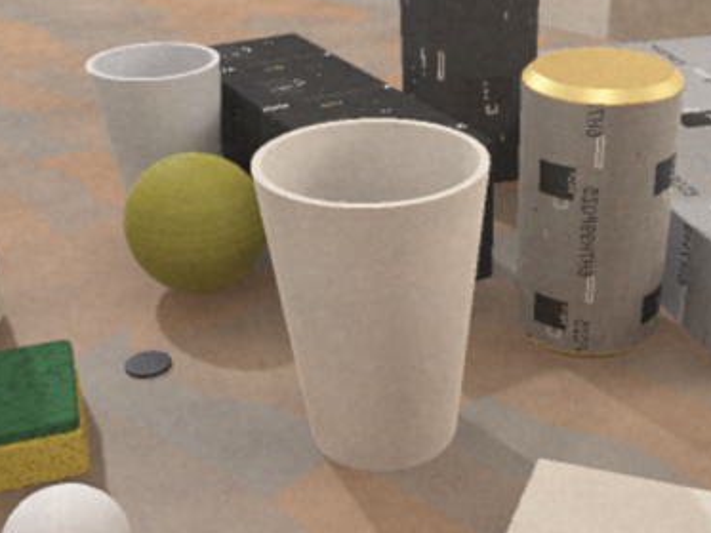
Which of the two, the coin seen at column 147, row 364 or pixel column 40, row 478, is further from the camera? the coin seen at column 147, row 364
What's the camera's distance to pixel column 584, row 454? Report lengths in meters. about 0.395 m
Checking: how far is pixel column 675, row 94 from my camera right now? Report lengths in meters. about 0.407 m
